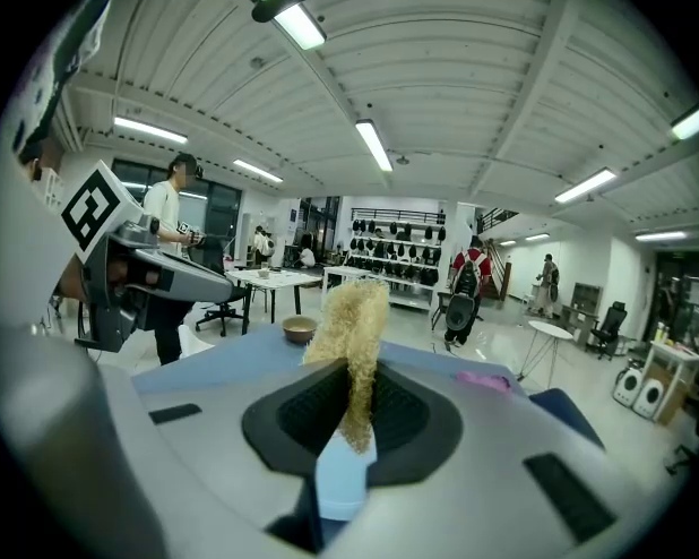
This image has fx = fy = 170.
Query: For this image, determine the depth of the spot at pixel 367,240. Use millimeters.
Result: 3577 millimeters.
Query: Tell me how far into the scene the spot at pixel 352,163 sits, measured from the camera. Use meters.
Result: Looks like 3.008 meters.
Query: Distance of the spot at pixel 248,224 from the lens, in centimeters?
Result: Somewhere near 425.3 centimeters.
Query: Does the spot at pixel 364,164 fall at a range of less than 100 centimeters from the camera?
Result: No
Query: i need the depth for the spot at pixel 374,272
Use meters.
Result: Somewhere near 3.592 meters.
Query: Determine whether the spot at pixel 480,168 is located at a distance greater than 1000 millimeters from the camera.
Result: Yes
